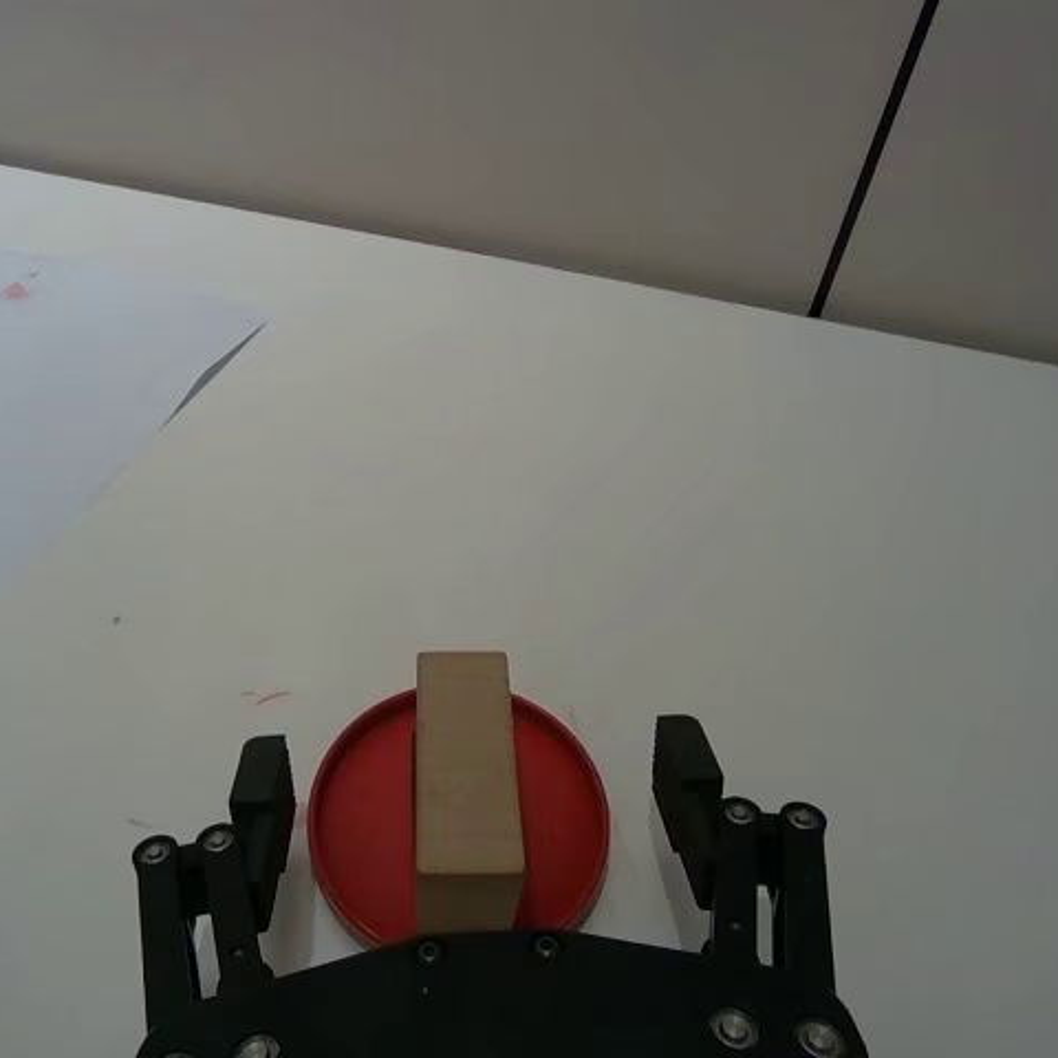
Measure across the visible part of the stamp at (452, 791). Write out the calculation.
True span ≈ 1.8 cm
Edges: (417, 792), (516, 790)
Span in pixels = √((516 - 417)² + (792 - 790)²) = 99 px
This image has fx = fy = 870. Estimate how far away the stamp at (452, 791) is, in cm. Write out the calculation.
Depth = focal length · true span / span in pixels = 870 · 1.8 / 99 = 15.8 cm
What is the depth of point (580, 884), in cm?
17.9
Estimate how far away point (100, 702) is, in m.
0.213
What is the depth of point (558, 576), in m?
0.248
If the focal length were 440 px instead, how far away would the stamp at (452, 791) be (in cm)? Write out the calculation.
Depth = focal length · true span / span in pixels = 440 · 1.8 / 99 = 8.0 cm
